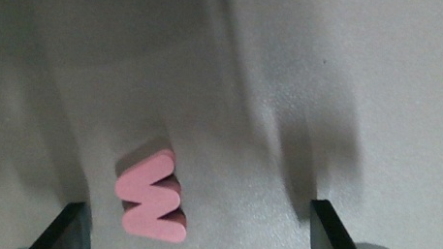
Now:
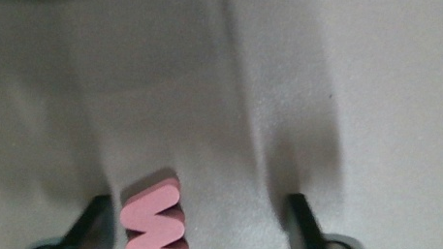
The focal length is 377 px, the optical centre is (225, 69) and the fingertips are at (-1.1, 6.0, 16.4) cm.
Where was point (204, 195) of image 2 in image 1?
[200, 166]
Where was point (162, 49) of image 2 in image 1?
[152, 19]
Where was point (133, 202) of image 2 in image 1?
[127, 173]
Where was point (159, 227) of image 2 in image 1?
[155, 198]
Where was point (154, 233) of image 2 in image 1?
[150, 203]
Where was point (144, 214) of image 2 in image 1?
[139, 185]
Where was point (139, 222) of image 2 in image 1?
[134, 193]
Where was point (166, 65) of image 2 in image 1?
[156, 35]
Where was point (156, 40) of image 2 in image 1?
[145, 10]
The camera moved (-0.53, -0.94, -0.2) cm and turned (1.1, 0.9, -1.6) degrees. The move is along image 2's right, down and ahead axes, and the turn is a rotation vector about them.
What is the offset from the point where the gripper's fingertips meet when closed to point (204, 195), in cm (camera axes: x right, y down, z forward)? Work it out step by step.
In image 1: (200, 166)
Lens distortion: small
Corrected for the turn = (200, 166) rotated by (-1.1, -0.9, 1.6) degrees = (191, 173)
Disparity in y = 173 - 195 = -22 px
Pixels from centre = 173 - 69 = 104 px
Depth = (focal length * move down - pixels from centre * move ahead) / disparity = (377 * (-0.94) - 104 * (-0.2)) / (-22) = (-354.38 - (-20.8)) / (-22) = -333.58 / (-22) = 15.2 cm
Right of the camera = (x - centre x) * depth / focal length = (204 - 225) * 15.2 / 377 = -0.8 cm
Down from the camera = (y - centre y) * depth / focal length = (195 - 69) * 15.2 / 377 = 5.1 cm
Offset = (right, down, depth) - fingertips = (-0.8, 5.1, 15.2) - (-1.1, 6.0, 16.4) = (0.3, -0.9, -1.2) cm
Between the fingers? maybe
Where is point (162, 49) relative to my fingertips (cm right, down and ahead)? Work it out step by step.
In image 1: (152, 19)
Lens distortion: small
Corrected for the turn = (152, 19) rotated by (-1.1, -0.9, 1.6) degrees = (147, 24)
Disparity in y = 24 - 49 = -25 px
Pixels from centre = 24 - 69 = -45 px
Depth = (focal length * move down - pixels from centre * move ahead) / disparity = (377 * (-0.94) - (-45) * (-0.2)) / (-25) = (-354.38 - 9) / (-25) = -363.38 / (-25) = 14.5 cm
Right of the camera = (x - centre x) * depth / focal length = (162 - 225) * 14.5 / 377 = -2.4 cm
Down from the camera = (y - centre y) * depth / focal length = (49 - 69) * 14.5 / 377 = -0.8 cm
Offset = (right, down, depth) - fingertips = (-2.4, -0.8, 14.5) - (-1.1, 6.0, 16.4) = (-1.3, -6.8, -1.9) cm
Between the fingers? no
